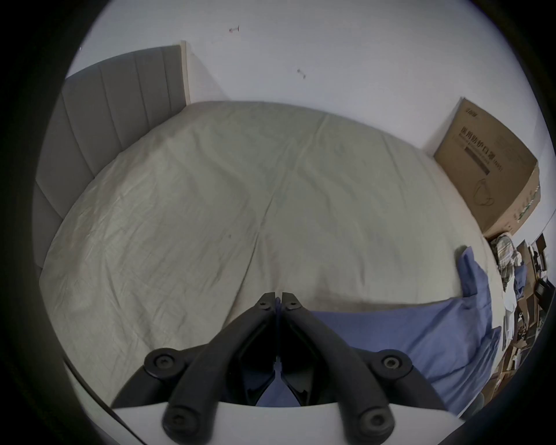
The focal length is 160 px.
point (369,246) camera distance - 22.7 centimetres
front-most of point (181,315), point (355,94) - Point (181,315)
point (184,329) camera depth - 13.7 centimetres
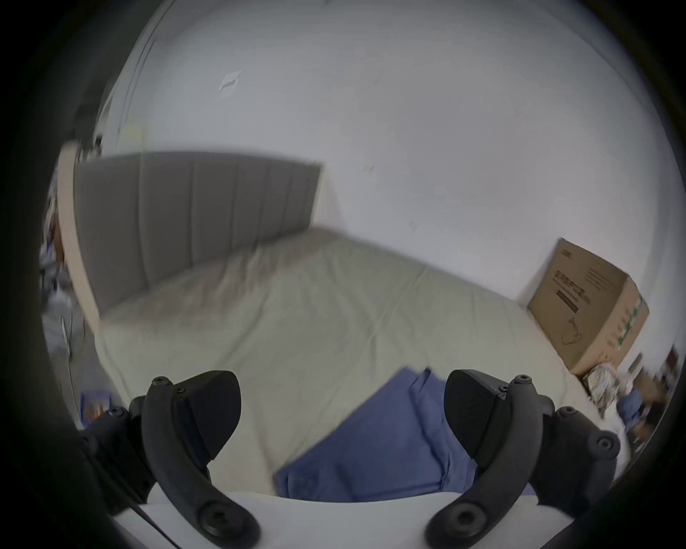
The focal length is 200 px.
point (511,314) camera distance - 77.8 centimetres
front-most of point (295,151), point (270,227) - Point (270,227)
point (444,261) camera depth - 105.2 centimetres
